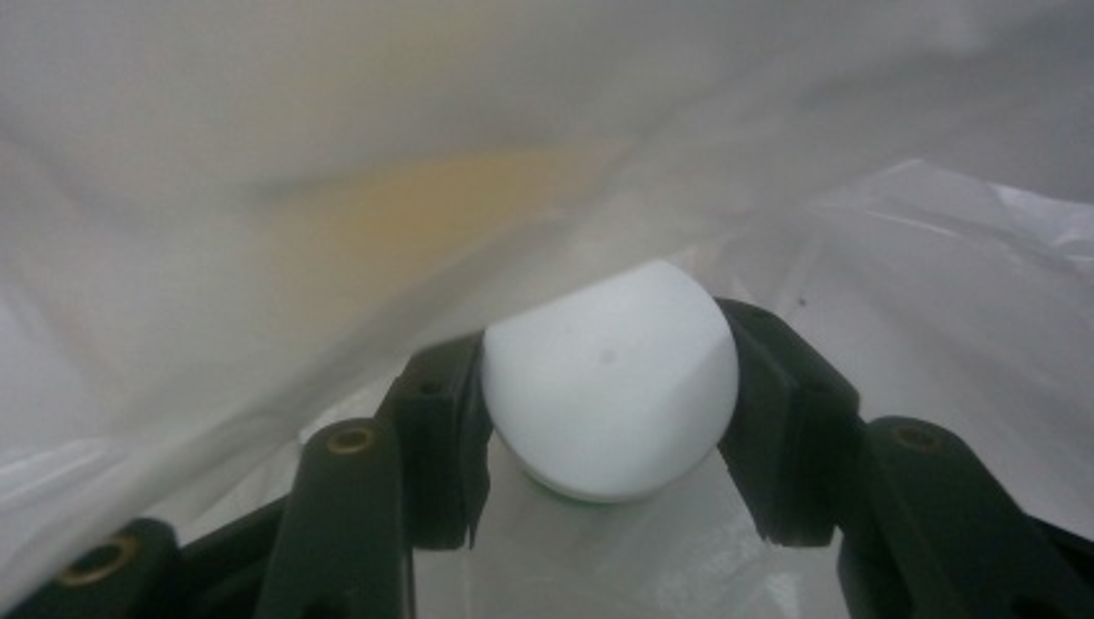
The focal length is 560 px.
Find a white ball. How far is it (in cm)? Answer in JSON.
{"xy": [610, 367], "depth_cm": 8.1}
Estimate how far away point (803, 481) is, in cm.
7.1
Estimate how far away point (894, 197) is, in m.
0.187
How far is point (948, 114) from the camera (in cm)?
21.3
